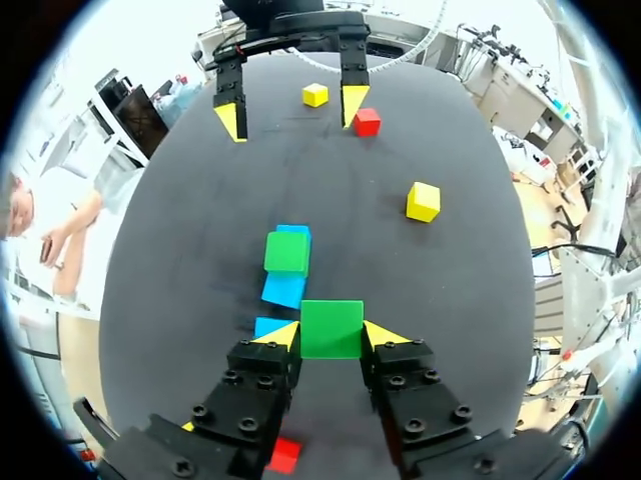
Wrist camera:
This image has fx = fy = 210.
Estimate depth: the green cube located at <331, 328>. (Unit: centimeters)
About 10.0 centimeters from the camera.
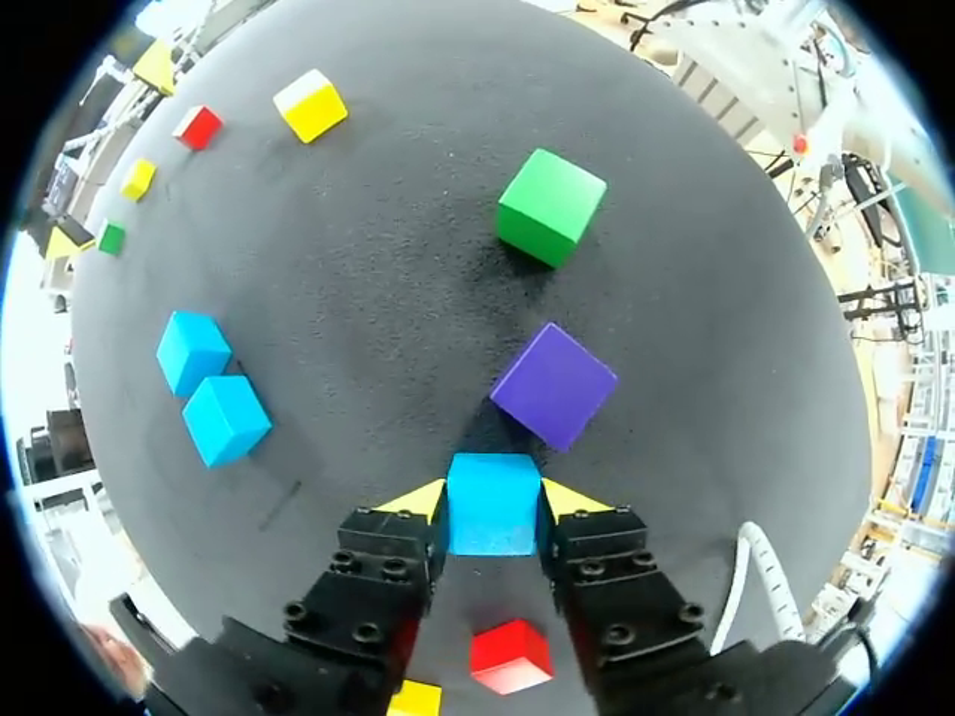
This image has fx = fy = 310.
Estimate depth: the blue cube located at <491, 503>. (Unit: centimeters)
About 9.5 centimeters from the camera.
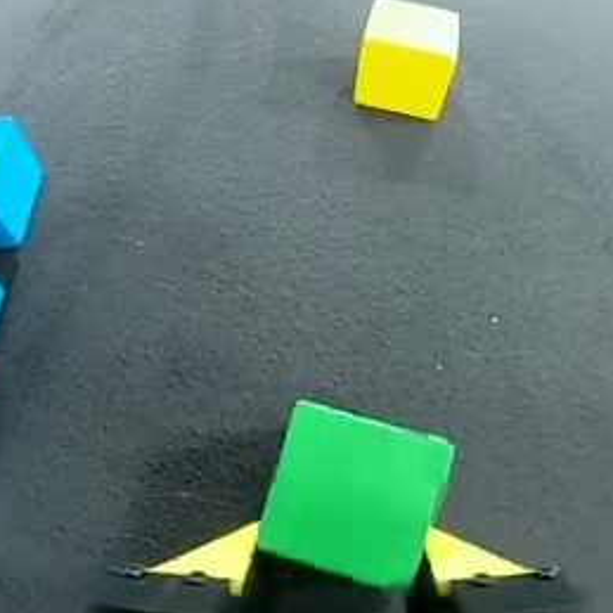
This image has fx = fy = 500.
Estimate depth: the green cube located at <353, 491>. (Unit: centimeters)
About 8.9 centimeters from the camera.
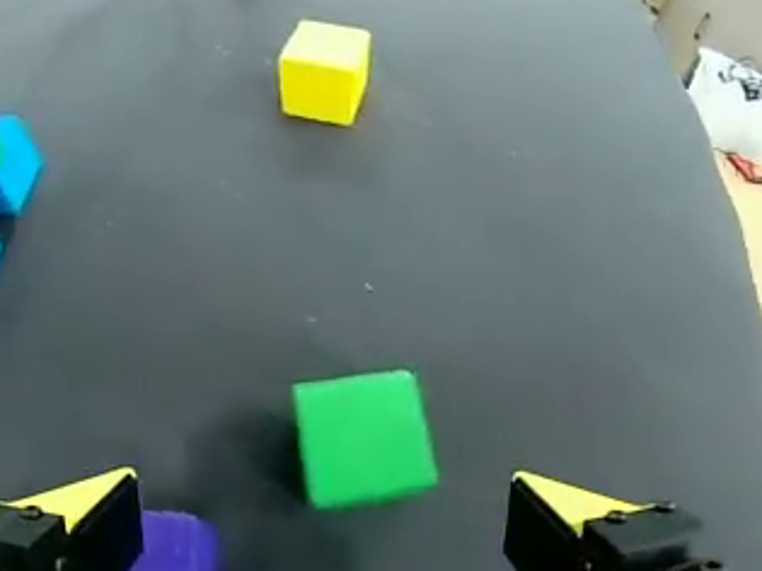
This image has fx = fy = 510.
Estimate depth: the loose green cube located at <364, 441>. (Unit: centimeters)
About 11.9 centimeters from the camera.
